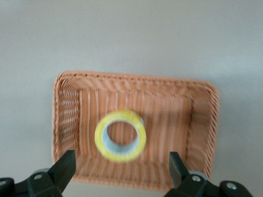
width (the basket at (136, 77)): 10 inches.
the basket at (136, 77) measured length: 14 inches.
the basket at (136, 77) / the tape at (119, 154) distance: 7 inches.
